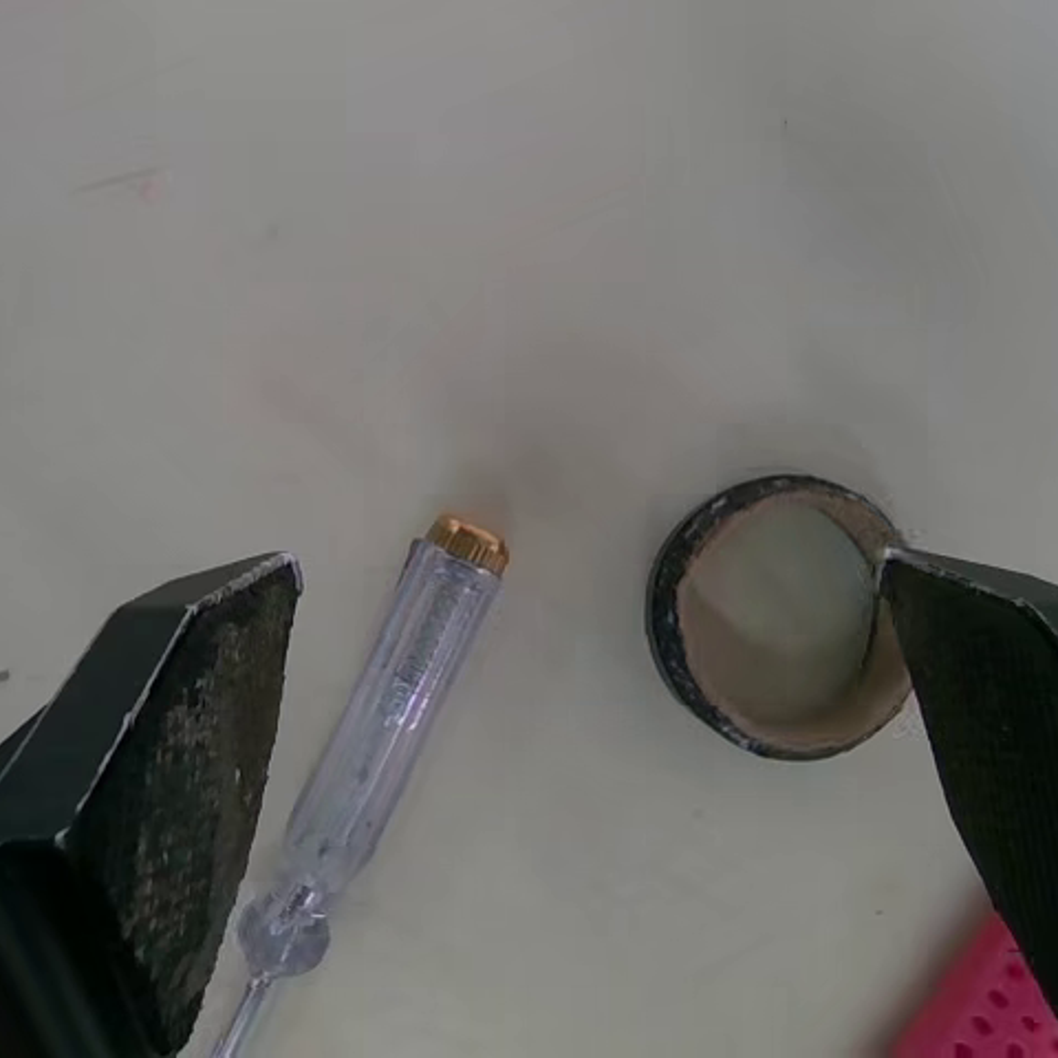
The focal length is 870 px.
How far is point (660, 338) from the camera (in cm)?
13.0
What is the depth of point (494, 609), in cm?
12.5
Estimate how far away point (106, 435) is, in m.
0.122
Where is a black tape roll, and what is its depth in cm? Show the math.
Position in the image: (673, 651)
Endpoints: (765, 478), (785, 759)
Size in pixels = √((785 - 765)² + (759 - 478)²) = 282 px
True size ≈ 4.1 cm
Depth = focal length × true size / size in pixels = 870 × 4.1 / 282 = 12.6 cm
